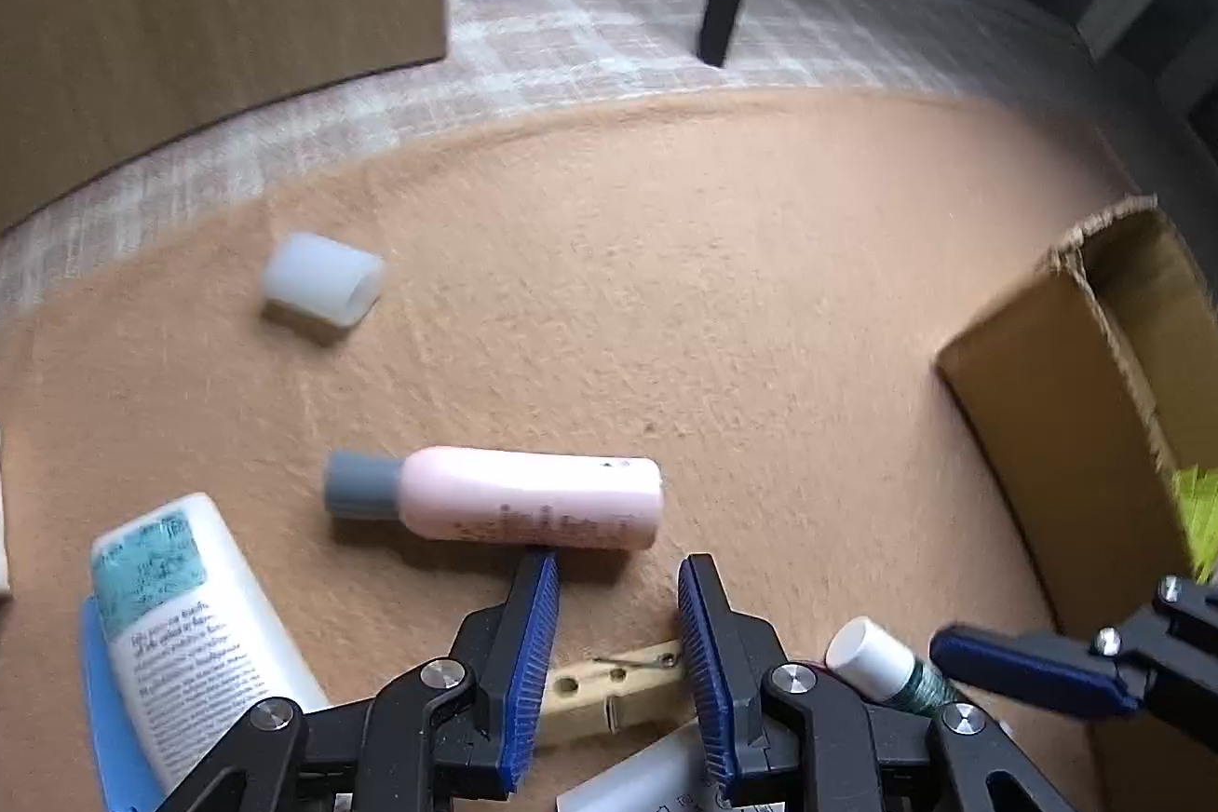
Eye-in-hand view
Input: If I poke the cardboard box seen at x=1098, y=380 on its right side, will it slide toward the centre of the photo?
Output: yes
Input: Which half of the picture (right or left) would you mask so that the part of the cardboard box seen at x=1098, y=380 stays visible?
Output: left
